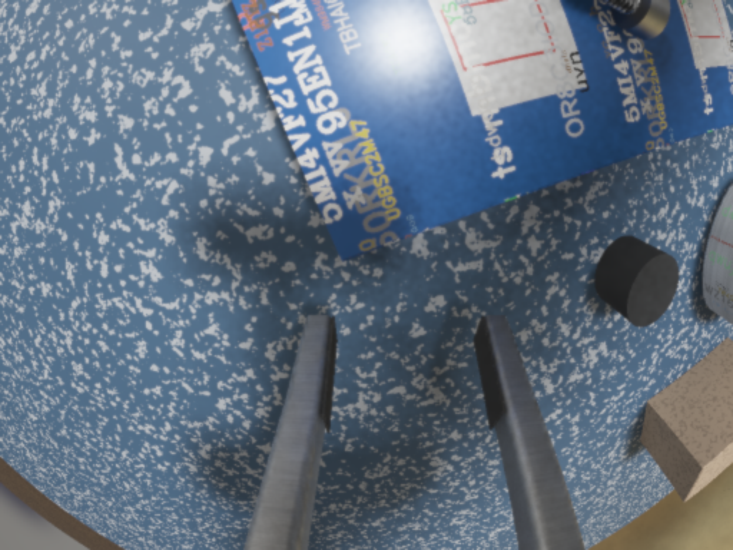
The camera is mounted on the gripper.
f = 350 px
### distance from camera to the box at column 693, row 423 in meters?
0.13 m.

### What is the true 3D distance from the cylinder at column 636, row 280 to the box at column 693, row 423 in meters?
0.13 m.

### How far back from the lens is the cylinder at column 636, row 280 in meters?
0.10 m.

